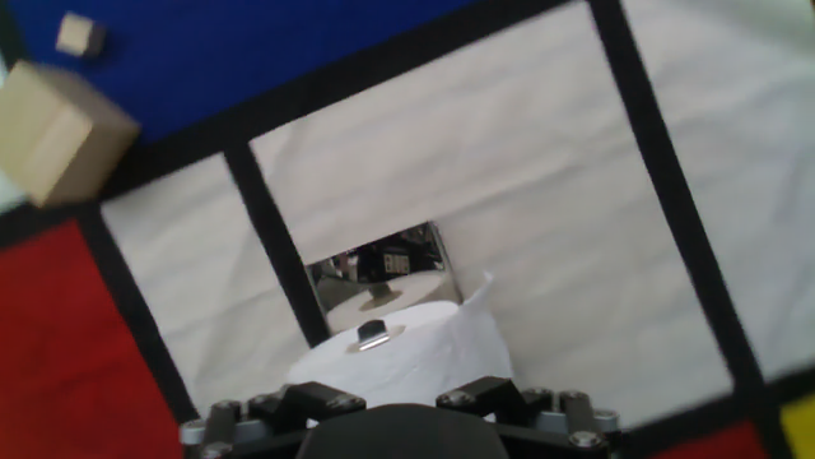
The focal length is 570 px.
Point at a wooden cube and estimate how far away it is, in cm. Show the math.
Position in the image: (69, 133)
Edges: (16, 181), (88, 85)
Size in the image = sqrt((88 - 16)^2 + (181 - 85)^2) = 120 px
Real size ≈ 8.0 cm
Distance = focal length * real size / size in the image = 570 * 8.0 / 120 = 38.0 cm
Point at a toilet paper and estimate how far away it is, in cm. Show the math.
Position in the image: (423, 287)
Edges: (327, 316), (451, 282)
Size in the image = sqrt((451 - 327)^2 + (316 - 282)^2) = 129 px
Real size ≈ 9.1 cm
Distance = focal length * real size / size in the image = 570 * 9.1 / 129 = 40.2 cm
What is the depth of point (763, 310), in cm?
39.7
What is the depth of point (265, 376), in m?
0.420
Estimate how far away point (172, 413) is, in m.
0.427
